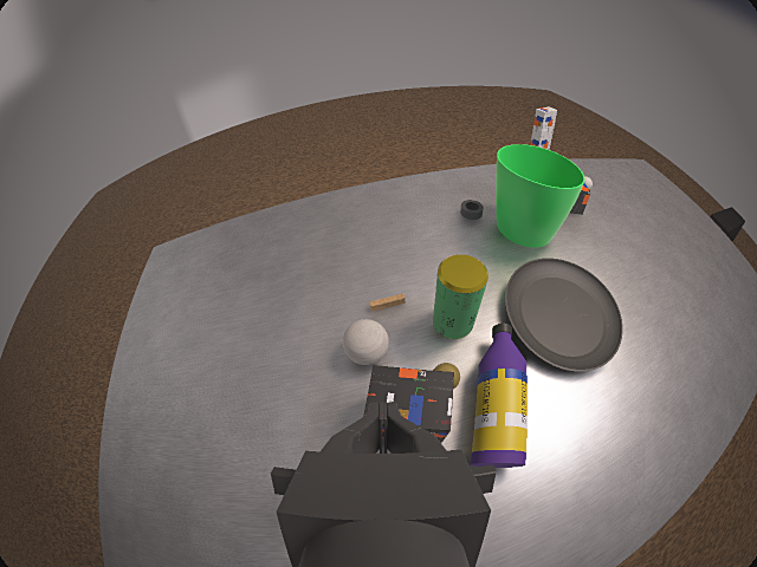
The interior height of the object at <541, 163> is 15.7 centimeters.
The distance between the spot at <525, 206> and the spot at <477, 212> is 14.3 centimeters.
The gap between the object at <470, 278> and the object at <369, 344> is 7.5 centimeters.
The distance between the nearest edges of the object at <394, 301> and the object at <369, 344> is 4.4 centimeters.
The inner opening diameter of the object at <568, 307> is 22.5 centimeters.
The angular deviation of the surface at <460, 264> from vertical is 90 degrees.
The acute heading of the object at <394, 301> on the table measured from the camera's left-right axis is 14 degrees.
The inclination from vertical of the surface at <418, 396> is 90 degrees.
